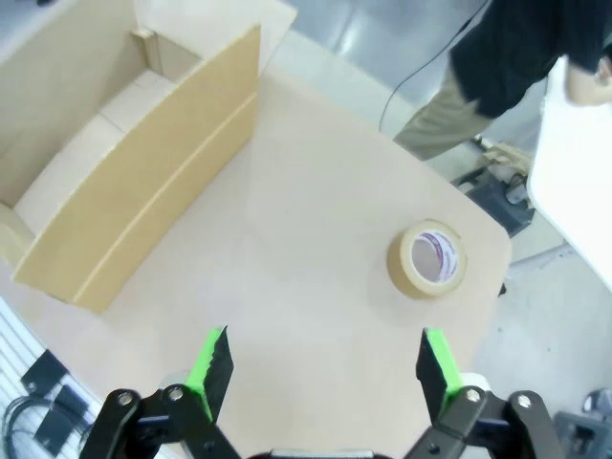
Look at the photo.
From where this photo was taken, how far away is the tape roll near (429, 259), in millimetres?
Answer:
528
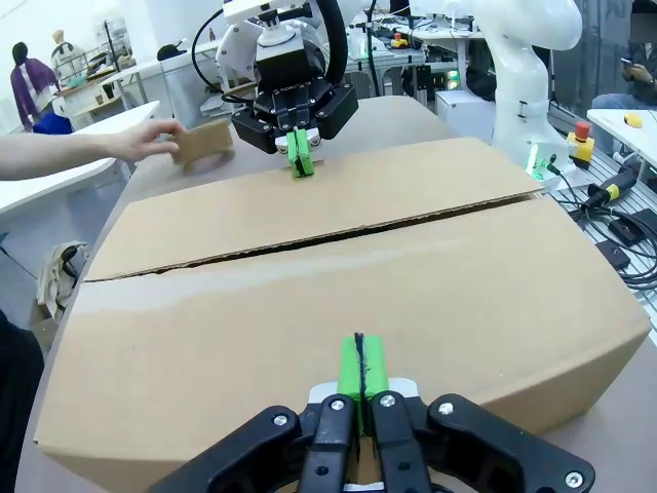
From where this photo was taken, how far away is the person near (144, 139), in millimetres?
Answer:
562
